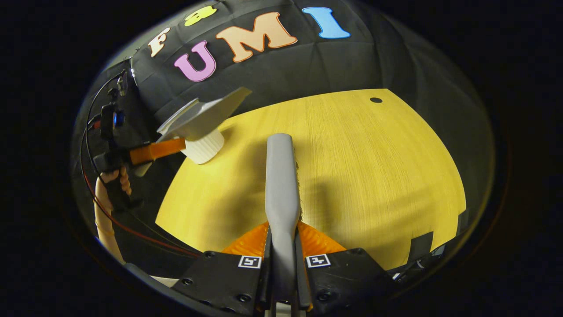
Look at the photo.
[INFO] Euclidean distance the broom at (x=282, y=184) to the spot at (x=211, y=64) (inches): 33
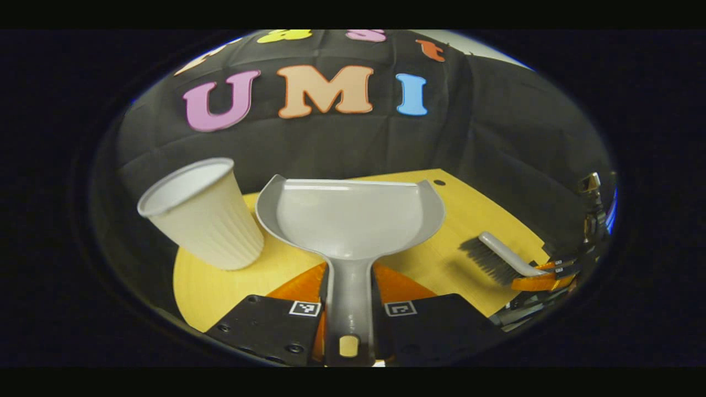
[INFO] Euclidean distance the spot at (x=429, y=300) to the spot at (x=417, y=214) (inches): 5
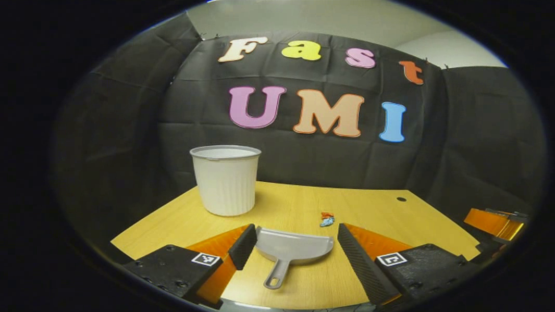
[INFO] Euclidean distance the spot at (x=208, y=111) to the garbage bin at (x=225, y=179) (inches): 18
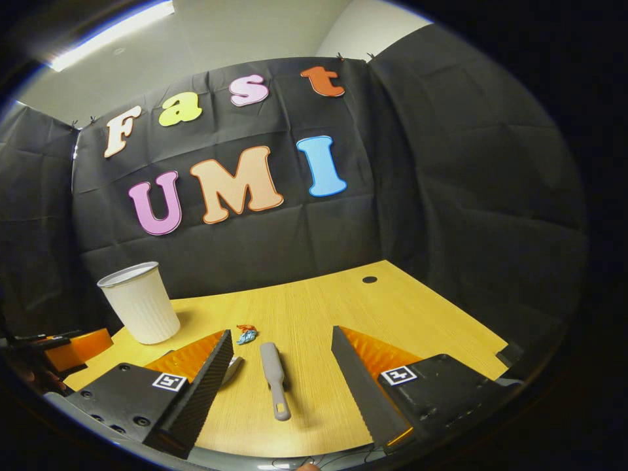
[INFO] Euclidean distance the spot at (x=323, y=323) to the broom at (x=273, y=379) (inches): 11
